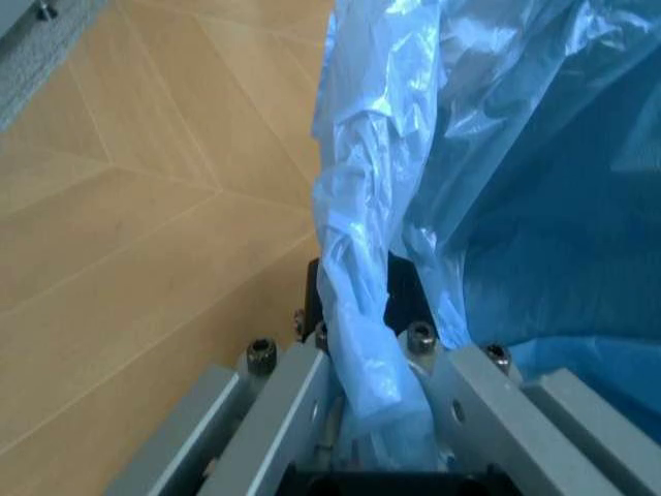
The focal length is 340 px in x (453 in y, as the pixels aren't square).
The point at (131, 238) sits 537mm from the camera.
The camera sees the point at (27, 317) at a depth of 467mm.
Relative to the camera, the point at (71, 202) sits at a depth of 553mm.
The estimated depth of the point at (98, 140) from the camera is 616mm.
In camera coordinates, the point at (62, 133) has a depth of 612mm.
